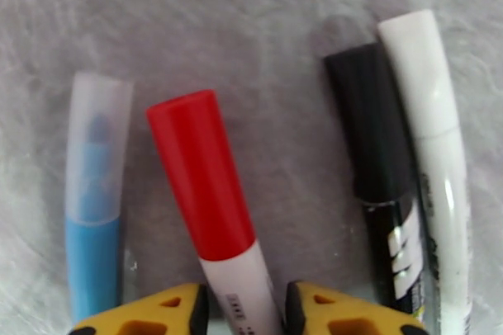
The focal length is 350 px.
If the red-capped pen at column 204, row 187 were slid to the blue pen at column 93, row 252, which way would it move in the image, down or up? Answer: Down
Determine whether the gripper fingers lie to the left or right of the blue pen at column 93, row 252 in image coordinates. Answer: Right
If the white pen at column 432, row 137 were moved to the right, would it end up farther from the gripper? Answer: Yes
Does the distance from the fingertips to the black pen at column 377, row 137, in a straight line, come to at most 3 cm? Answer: No
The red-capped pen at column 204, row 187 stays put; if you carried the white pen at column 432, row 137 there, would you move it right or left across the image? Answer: Left
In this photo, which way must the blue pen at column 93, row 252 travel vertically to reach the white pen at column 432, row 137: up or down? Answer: Up
